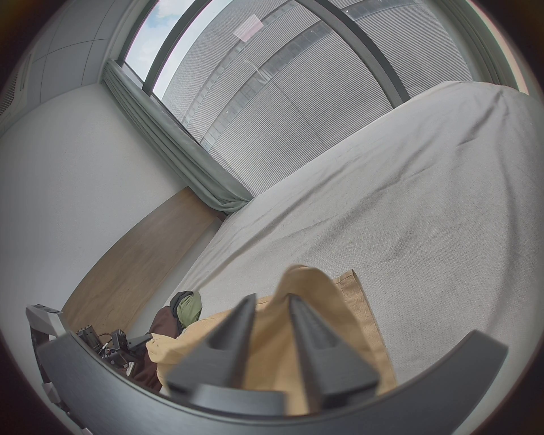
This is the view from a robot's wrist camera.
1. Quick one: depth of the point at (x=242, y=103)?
Close to 34.9 inches.
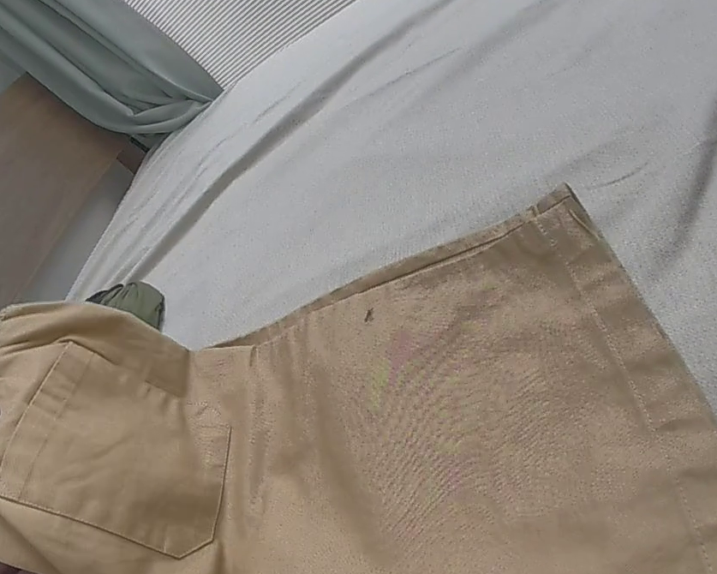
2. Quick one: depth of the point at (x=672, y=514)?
Close to 5.4 inches.
